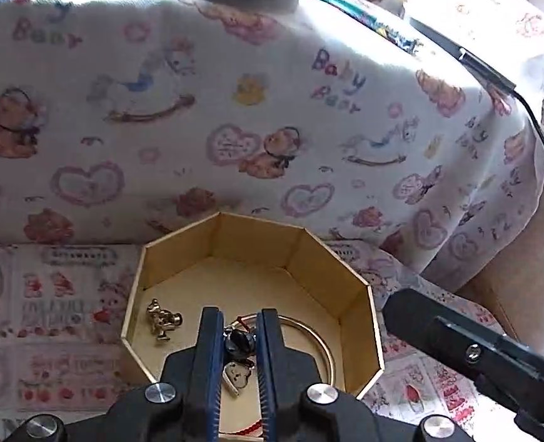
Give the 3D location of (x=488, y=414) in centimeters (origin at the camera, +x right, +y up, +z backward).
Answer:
(17.1, -14.7, -23.5)

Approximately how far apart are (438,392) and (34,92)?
0.293 metres

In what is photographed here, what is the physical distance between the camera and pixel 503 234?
0.324 metres

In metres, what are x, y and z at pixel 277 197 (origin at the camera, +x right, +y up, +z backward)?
(0.004, 0.014, -0.232)

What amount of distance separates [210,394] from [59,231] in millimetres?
157

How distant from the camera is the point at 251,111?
0.577 ft

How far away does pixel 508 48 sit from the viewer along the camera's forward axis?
25.8 centimetres

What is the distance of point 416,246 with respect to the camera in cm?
30.7

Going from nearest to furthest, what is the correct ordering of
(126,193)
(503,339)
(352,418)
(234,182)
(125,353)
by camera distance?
(352,418) < (503,339) < (125,353) < (126,193) < (234,182)

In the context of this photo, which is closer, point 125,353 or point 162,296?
point 125,353

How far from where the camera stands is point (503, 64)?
258mm

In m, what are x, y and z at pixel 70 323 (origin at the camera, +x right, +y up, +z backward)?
(-0.101, -0.053, -0.171)

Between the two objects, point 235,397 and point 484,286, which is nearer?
point 235,397

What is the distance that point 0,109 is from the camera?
12.5cm

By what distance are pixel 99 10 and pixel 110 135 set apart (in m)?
0.059

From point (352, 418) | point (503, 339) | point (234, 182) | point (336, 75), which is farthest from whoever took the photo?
point (234, 182)

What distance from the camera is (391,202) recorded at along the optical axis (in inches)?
10.41

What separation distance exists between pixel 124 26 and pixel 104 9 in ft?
0.035

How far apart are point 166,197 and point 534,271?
32.4cm

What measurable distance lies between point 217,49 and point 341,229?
0.573 feet

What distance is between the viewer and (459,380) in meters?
0.249

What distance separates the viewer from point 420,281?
0.303m

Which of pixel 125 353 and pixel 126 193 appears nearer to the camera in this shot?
pixel 125 353
